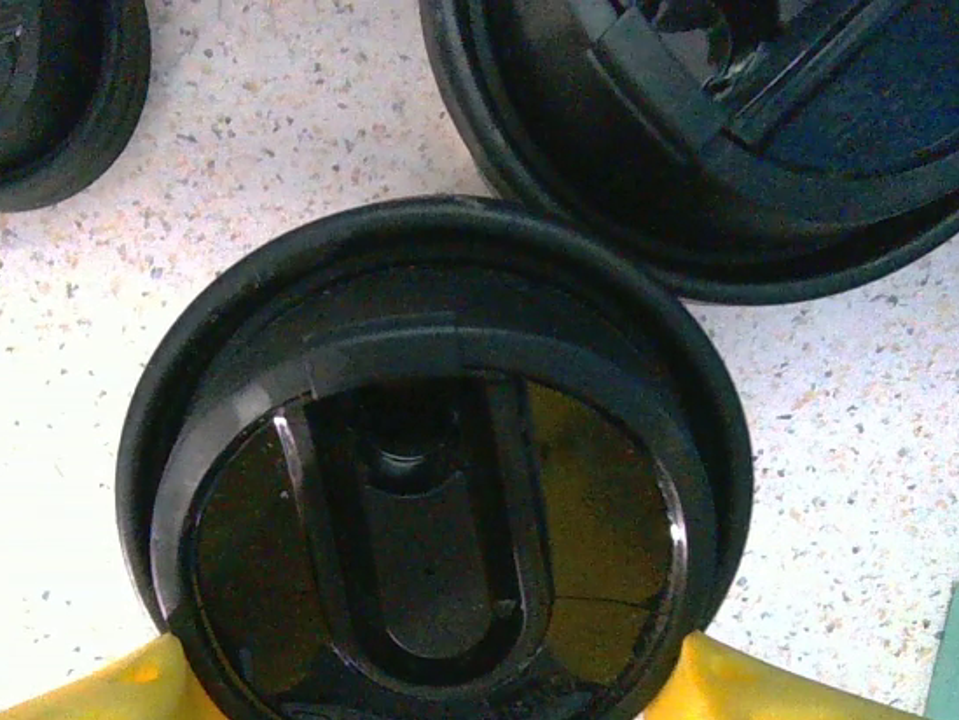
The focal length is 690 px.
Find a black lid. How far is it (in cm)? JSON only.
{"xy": [434, 462], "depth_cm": 8.0}
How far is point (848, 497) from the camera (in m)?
0.22
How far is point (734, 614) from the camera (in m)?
0.23
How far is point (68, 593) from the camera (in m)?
0.22
